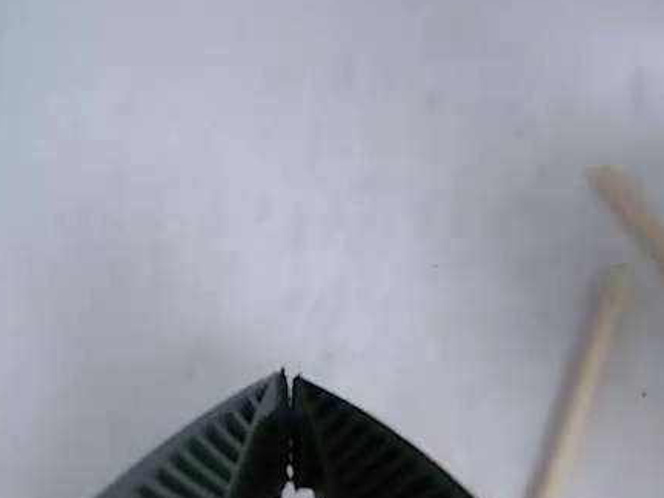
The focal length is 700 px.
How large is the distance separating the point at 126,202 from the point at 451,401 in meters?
0.11

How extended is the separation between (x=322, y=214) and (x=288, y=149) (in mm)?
24

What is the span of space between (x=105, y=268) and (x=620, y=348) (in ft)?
0.45

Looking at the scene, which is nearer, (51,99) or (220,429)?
(220,429)

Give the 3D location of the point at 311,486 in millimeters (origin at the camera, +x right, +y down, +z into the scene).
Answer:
(-3, 39, 114)

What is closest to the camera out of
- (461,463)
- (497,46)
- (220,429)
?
(220,429)

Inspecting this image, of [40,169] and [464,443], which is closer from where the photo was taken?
[464,443]

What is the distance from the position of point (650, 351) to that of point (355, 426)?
0.09 meters

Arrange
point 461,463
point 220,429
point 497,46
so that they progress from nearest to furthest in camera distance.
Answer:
point 220,429
point 461,463
point 497,46

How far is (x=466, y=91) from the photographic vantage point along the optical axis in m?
0.21

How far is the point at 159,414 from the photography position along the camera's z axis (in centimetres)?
17.9

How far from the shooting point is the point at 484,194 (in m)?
0.19

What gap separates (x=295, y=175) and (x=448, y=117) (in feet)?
0.15

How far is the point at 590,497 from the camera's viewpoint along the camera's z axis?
15.7 cm

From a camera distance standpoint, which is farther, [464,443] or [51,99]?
[51,99]

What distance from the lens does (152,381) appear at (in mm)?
183

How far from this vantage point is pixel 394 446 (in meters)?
0.11

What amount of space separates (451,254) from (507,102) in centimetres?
5.0

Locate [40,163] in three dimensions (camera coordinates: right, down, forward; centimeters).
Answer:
(-9.2, -2.7, 21.8)

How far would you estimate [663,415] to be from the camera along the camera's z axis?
0.529 ft

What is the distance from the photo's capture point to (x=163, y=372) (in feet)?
0.60

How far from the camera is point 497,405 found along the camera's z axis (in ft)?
0.55

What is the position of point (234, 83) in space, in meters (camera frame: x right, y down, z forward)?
(-0.031, -0.052, 0.219)
